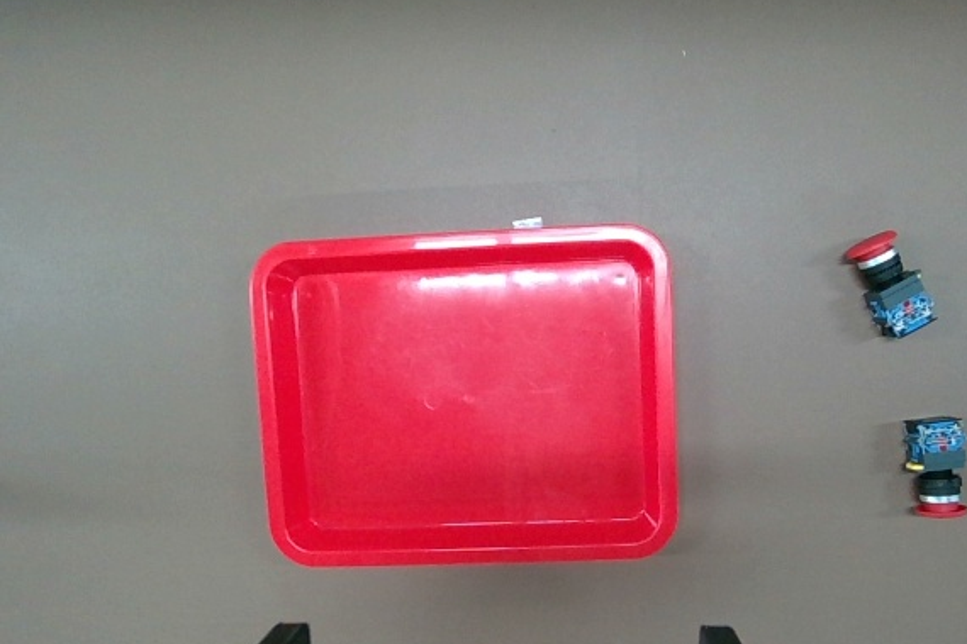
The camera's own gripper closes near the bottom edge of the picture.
What is the current distance between the fingertips and the red tray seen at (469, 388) (inches)? Roughly is fine.
15 inches
